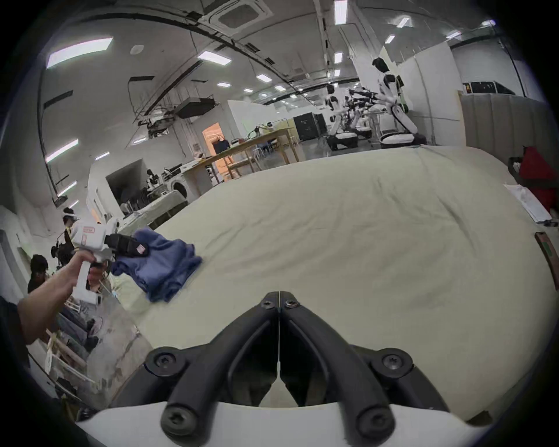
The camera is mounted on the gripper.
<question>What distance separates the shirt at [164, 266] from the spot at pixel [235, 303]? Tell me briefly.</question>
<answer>They're about 21.6 cm apart.</answer>
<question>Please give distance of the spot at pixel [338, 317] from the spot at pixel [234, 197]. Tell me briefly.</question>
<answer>I get 75.3 cm.</answer>
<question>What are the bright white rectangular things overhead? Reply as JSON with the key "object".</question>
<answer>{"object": "ceiling lights"}</answer>
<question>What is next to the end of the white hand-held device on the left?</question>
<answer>A bunched-up blue cloth</answer>
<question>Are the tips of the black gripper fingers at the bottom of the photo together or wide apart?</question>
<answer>The tips of the gripper fingers are together.</answer>
